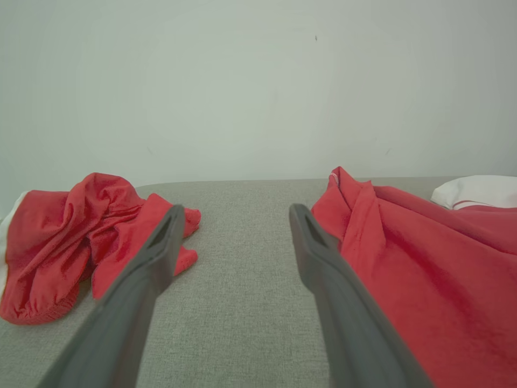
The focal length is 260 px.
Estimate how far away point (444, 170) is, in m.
0.623
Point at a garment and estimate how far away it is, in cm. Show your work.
Position in the image: (74, 233)
Edges: (8, 320), (114, 176)
Span in the image = √((114 - 8)² + (320 - 176)²) = 179 px
Actual span ≈ 17.2 cm
Depth = focal length · actual span / span in the image = 260 · 17.2 / 179 = 25.0 cm
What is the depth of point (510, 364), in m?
0.169
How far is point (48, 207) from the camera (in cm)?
23.7
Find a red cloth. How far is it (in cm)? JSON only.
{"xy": [466, 271], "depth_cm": 23.3}
